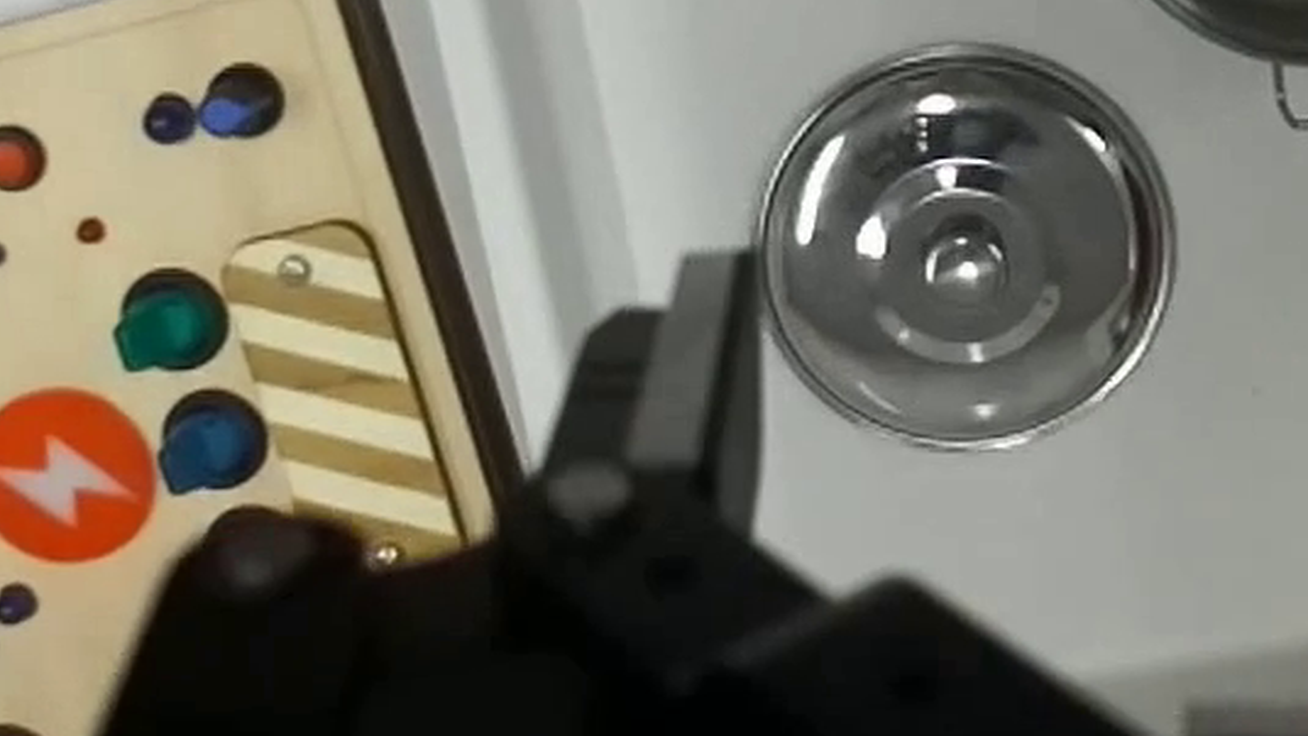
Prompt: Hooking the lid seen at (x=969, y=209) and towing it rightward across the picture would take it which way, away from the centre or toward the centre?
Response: Away from the centre.

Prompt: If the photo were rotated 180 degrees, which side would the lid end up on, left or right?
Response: Left.

